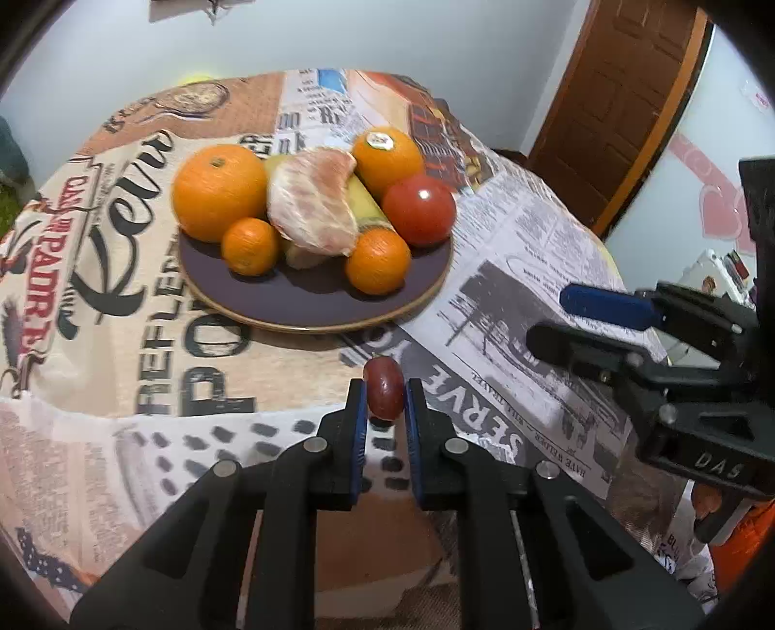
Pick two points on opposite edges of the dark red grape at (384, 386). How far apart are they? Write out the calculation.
Physical size ≈ 3.0 cm
Opposite edges: (379, 356), (391, 423)
Size in pixels = √((391 - 379)² + (423 - 356)²) = 68 px
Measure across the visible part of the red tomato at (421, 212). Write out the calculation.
Physical size ≈ 4.8 cm
Opposite edges: (406, 177), (435, 244)
Size in pixels = √((435 - 406)² + (244 - 177)²) = 73 px
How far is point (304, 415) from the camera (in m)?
0.13
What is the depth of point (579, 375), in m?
0.10
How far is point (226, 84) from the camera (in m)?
0.35
